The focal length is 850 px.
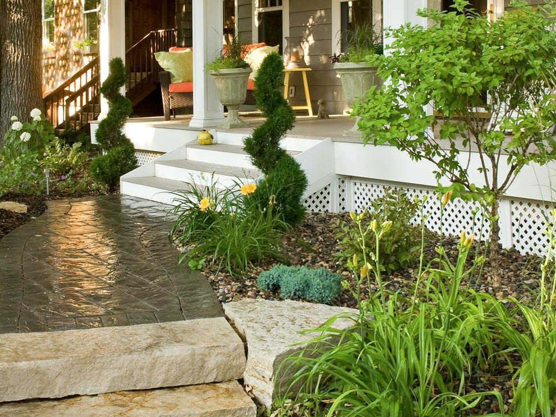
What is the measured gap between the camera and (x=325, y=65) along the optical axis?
11.5m

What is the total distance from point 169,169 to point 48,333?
484cm

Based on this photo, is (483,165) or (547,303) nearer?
(547,303)

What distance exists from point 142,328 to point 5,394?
78 centimetres

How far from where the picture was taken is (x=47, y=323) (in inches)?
172

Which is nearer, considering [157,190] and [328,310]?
[328,310]

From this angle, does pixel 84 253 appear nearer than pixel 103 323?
No

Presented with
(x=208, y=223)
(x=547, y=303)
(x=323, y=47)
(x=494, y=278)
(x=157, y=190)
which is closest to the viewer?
(x=547, y=303)

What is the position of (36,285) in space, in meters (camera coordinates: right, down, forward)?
(-1.49, 0.47, 5.13)

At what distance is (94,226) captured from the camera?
23.3ft

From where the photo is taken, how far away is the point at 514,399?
3.36m

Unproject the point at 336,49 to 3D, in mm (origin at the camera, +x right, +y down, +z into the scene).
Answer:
(753, -2076, 11166)

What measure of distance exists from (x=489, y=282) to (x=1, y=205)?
471cm

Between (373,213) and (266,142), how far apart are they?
3.75 ft

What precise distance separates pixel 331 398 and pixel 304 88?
333 inches

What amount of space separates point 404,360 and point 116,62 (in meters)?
8.17

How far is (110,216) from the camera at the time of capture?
759 cm

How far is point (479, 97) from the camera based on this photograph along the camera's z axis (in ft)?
16.1

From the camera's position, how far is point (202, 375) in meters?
3.94

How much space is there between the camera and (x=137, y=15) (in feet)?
50.5

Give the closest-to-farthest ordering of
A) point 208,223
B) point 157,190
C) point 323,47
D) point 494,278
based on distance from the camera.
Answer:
point 494,278
point 208,223
point 157,190
point 323,47

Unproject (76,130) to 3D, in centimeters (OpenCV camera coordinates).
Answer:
(-311, -120, 1299)

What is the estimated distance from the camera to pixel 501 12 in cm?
892
